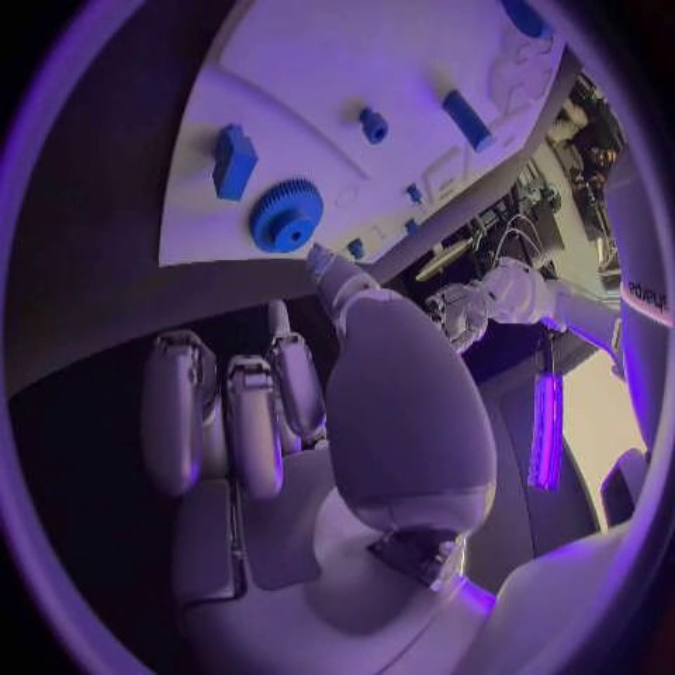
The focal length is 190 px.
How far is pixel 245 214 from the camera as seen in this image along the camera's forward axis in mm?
119

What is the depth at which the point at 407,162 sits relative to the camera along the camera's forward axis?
0.146 metres

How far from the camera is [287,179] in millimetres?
112

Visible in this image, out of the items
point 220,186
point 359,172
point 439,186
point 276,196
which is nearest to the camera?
point 220,186

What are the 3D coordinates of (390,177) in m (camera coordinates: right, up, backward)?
(0.058, 0.129, -0.161)

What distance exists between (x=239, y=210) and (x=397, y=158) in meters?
0.137

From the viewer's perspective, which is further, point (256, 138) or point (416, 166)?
point (416, 166)

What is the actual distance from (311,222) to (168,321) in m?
0.177

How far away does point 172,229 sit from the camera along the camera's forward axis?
0.089 meters

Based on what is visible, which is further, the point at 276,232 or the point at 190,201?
the point at 276,232

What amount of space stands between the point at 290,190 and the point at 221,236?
6.0 centimetres

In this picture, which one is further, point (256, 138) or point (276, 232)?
point (276, 232)

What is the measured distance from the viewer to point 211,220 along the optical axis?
4.12 inches

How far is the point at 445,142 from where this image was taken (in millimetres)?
134

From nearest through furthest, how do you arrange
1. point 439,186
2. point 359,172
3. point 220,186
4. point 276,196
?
point 220,186 < point 276,196 < point 359,172 < point 439,186

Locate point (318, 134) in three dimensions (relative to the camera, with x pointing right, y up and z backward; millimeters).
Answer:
(-8, 98, -89)

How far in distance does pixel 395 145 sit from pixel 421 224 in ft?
0.867

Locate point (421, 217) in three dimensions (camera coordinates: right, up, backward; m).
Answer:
(0.163, 0.177, -0.301)

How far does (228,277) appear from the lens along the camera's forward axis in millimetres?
180

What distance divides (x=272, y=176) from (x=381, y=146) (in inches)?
3.33

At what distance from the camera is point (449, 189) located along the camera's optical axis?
0.736 ft

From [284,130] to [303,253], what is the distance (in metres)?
0.140

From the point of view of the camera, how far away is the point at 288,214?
0.120 m
